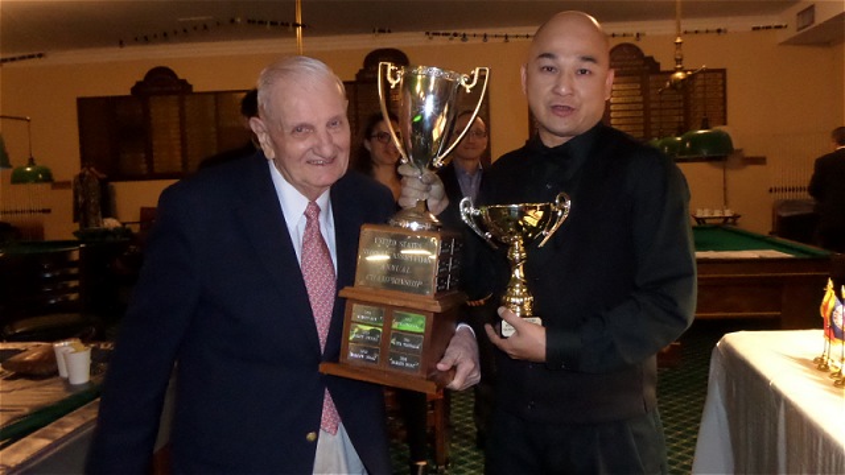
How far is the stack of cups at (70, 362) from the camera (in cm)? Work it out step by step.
Edge pixels: (72, 338), (72, 385)
Physical size ~ 13.7 cm
Size in pixels = 385 - 338 = 47 px
Focal length ~ 690 px
Depth = focal length * physical size / size in pixels = 690 * 13.7 / 47 = 201.1 cm
